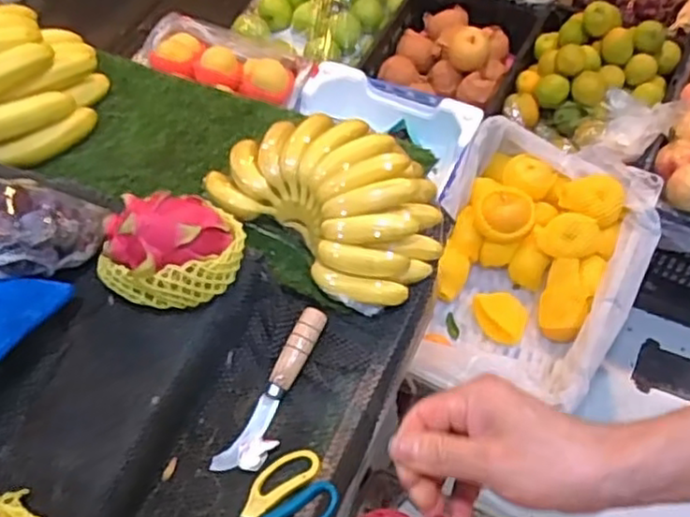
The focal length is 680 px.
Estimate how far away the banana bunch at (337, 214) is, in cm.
71.7
